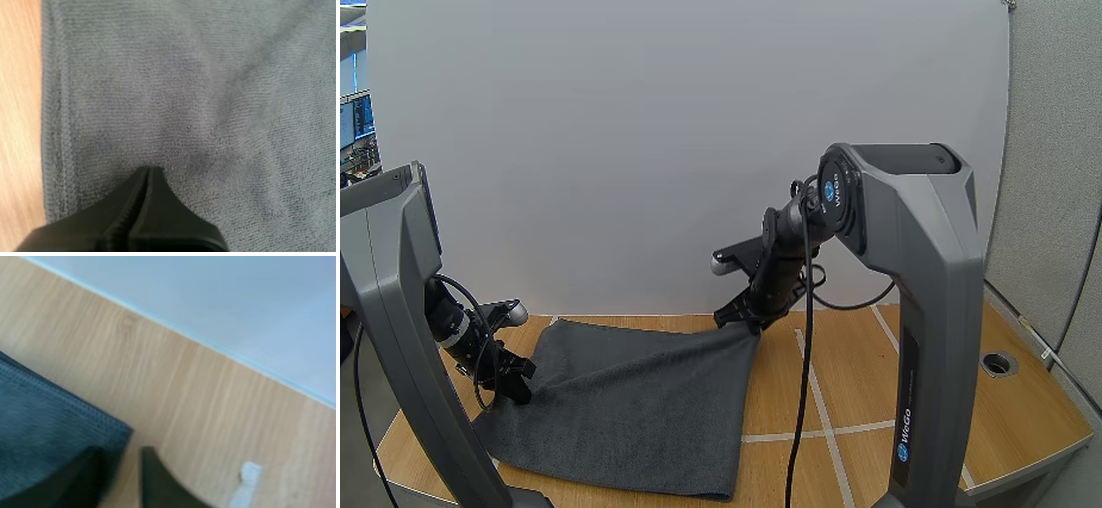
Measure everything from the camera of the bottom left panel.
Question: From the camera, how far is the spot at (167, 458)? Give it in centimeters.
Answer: 15.7 cm

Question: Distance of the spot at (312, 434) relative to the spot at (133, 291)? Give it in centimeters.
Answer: 14.8 cm

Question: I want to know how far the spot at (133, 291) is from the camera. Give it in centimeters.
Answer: 16.7 cm

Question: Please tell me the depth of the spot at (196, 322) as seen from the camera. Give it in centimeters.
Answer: 17.0 cm

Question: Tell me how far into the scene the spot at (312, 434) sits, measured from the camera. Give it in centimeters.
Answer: 17.6 cm

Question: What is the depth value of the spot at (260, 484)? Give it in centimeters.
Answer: 16.3 cm

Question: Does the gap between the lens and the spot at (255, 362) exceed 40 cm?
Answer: no

